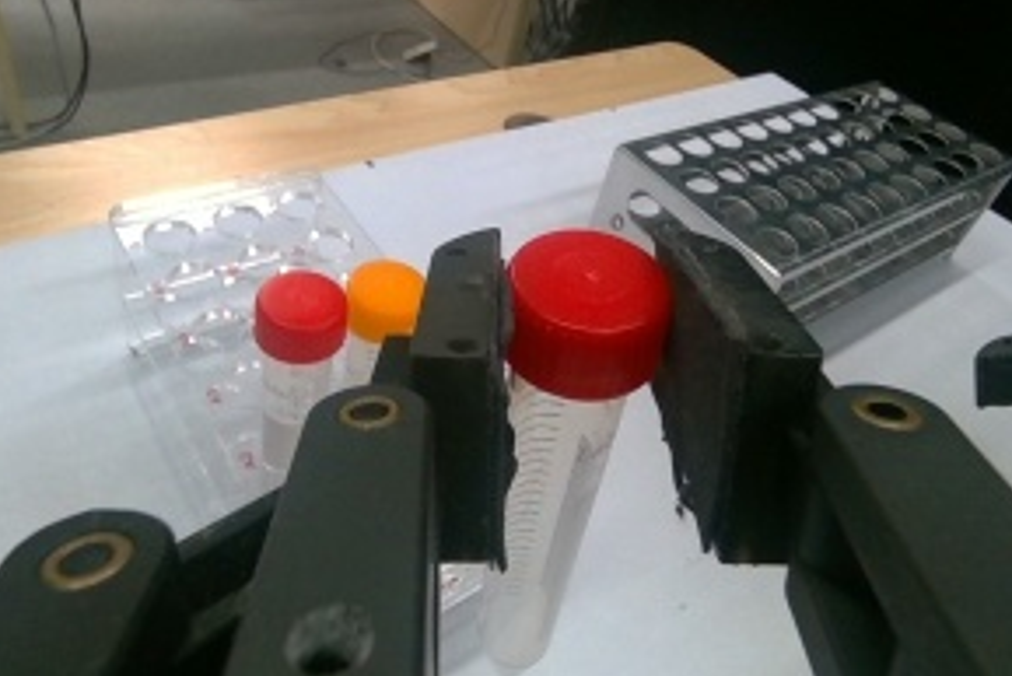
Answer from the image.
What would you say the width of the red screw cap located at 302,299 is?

The red screw cap located at 302,299: about 0.7 inches.

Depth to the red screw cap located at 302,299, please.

I'd estimate 6.8 inches.

